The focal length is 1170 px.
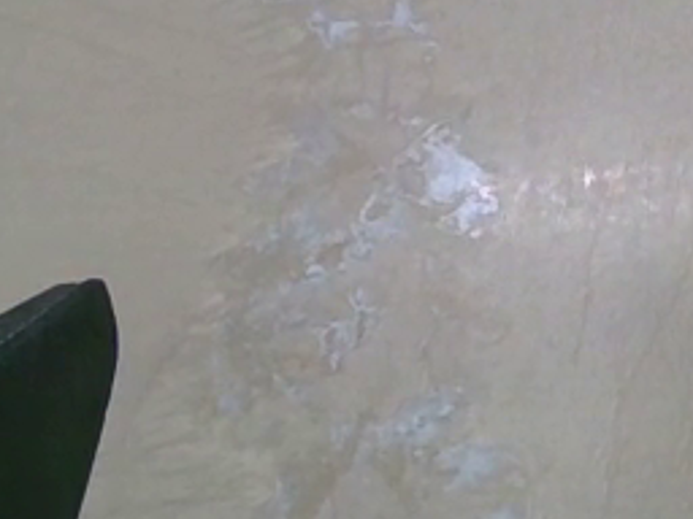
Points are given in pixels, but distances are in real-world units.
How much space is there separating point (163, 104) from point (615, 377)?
176mm

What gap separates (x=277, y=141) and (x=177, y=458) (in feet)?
0.359

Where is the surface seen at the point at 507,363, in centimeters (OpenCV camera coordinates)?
(5.0, 3.1, 35.6)

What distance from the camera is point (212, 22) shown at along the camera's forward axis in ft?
1.294

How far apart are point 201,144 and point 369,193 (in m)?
0.063

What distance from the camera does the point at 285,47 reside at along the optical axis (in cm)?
38.3

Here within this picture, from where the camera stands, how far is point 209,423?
15.72 inches

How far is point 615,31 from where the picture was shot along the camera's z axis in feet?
1.111

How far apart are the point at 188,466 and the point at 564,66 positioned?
0.180 metres

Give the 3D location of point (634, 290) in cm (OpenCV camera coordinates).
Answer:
(8.5, 0.9, 34.0)

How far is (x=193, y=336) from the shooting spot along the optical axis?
1.313ft

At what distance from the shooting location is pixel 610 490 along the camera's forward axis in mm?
345

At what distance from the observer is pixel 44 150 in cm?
42.3

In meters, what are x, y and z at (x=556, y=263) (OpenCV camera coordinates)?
(0.064, 0.001, 0.349)

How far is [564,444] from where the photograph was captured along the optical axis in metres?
0.351

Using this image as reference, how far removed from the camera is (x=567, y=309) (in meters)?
0.348
